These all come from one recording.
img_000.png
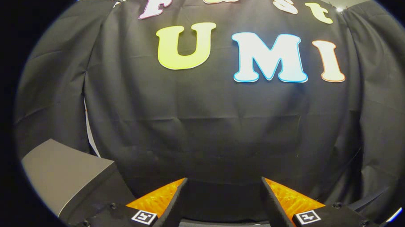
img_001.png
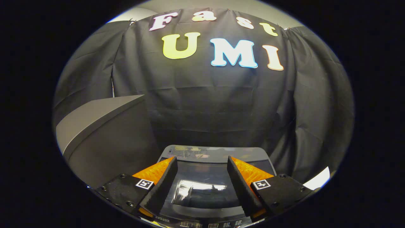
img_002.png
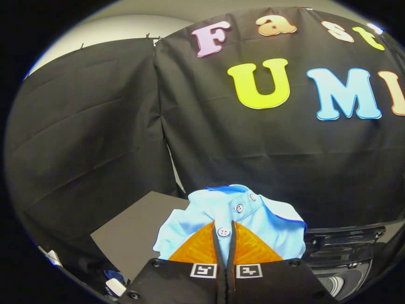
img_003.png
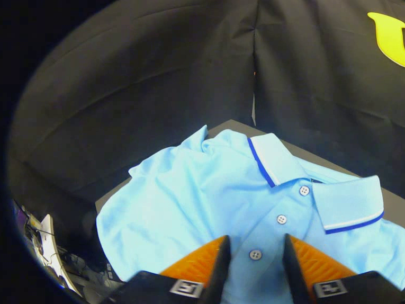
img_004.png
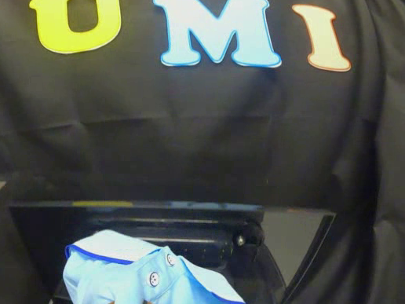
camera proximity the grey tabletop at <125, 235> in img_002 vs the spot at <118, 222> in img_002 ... The grey tabletop at <125, 235> in img_002
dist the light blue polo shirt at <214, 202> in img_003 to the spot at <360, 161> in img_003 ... 707 millimeters
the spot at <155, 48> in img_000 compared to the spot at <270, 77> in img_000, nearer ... The spot at <270, 77> in img_000
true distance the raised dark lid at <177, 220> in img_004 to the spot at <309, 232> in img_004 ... 158 millimeters
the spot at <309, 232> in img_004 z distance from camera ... 270 millimeters
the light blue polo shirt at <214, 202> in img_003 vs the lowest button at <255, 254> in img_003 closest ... The lowest button
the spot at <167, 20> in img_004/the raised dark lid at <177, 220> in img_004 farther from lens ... The spot at <167, 20> in img_004
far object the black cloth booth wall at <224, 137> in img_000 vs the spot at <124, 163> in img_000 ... The spot at <124, 163> in img_000
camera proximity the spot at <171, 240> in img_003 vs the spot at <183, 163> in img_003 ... The spot at <171, 240> in img_003
